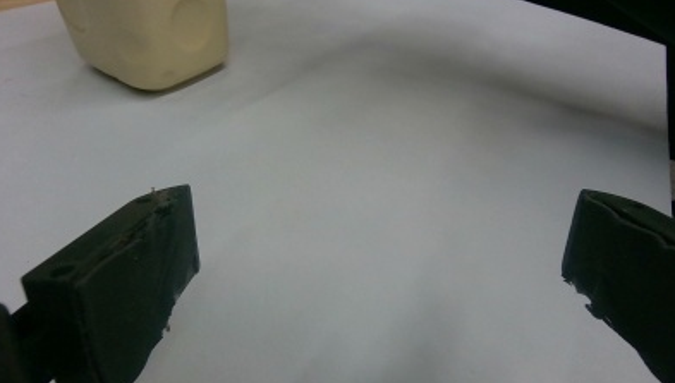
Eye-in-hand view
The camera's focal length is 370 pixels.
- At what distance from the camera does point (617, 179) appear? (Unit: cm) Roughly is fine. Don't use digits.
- Twenty-four centimetres.
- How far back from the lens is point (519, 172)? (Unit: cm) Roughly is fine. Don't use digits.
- Twenty-four centimetres.
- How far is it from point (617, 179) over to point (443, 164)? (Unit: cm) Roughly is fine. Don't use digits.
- Twelve centimetres.
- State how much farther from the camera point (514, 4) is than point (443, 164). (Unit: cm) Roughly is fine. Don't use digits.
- Twenty-five centimetres.
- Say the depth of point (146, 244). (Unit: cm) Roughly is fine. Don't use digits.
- Seven centimetres.
